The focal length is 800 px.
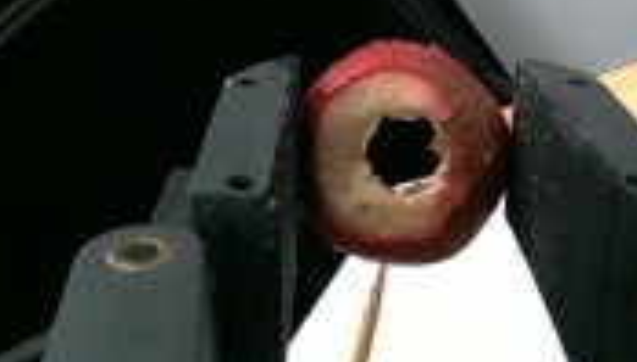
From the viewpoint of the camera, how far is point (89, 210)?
1389mm

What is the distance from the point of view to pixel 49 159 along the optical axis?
1.359m

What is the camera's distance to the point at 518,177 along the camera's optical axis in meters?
0.100

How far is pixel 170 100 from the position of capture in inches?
58.54

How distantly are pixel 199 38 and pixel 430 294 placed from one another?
1143 millimetres

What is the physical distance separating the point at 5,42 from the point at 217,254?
136.2 cm

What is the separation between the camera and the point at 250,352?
3.04 inches

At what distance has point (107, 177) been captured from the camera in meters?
1.413

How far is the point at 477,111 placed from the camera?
9.5 cm

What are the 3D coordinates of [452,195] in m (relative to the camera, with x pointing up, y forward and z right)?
(-0.002, 0.095, 0.016)

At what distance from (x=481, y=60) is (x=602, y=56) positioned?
282mm

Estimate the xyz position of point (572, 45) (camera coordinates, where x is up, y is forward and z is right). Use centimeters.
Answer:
(31.3, 179.8, 59.0)

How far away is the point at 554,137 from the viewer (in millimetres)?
87

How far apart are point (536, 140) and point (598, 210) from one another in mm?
19

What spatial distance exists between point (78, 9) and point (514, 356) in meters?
1.215

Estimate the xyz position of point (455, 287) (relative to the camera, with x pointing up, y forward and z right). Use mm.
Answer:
(-60, 467, 80)

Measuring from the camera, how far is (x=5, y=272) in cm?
130.8
